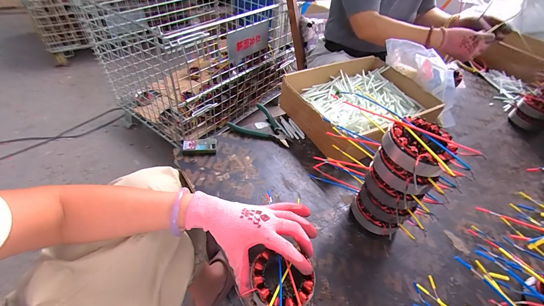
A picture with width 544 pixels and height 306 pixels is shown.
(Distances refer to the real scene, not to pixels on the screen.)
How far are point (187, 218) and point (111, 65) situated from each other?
1159 mm

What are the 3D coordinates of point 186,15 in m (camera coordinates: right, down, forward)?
(-0.528, -0.843, 1.576)

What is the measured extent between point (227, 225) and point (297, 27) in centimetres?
104.5

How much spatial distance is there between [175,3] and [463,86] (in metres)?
1.44

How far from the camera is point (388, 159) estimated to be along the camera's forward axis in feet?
1.16

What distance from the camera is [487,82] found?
2.862ft

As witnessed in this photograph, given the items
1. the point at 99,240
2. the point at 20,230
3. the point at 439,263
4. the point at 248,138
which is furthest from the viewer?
the point at 248,138

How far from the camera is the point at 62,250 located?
360 mm

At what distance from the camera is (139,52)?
1.19 meters

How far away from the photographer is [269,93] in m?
1.41

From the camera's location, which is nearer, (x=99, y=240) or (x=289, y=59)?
(x=99, y=240)

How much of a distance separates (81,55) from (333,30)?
1783 mm

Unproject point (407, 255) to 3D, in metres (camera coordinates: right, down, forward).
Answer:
(0.222, 0.168, 0.423)

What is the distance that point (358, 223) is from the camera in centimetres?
45.3

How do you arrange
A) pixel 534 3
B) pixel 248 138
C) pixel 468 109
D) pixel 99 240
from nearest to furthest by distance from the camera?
pixel 99 240 → pixel 248 138 → pixel 468 109 → pixel 534 3

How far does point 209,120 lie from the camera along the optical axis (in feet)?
3.82

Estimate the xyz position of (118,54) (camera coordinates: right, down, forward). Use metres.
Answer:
(-0.698, -0.451, 1.171)

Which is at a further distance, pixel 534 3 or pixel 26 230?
pixel 534 3

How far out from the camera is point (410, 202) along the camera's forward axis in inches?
14.76

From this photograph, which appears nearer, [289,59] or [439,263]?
[439,263]

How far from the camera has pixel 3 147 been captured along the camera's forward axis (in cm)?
121.7

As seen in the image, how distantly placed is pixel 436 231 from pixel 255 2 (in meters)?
1.40

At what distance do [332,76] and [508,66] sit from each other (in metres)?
0.69
